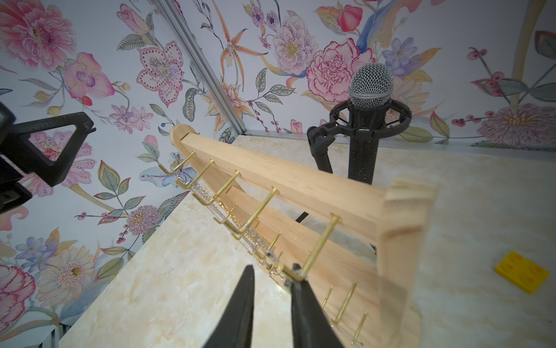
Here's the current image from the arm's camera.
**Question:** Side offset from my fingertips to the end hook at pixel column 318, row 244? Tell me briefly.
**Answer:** Maybe 2.0cm to the right.

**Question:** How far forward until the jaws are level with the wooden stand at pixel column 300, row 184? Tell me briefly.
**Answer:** Roughly 2.1cm.

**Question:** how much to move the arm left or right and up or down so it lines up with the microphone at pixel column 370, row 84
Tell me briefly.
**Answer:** I'd say 11.3cm to the right and 6.6cm up.

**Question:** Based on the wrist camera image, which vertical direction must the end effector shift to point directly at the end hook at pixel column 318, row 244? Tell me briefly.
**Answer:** Looks like up.

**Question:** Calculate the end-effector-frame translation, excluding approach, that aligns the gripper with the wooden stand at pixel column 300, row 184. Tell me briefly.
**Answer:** Go 1.4cm to the right and 3.7cm up.

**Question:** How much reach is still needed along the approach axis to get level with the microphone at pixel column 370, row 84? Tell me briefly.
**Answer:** I'd say 18.0cm.

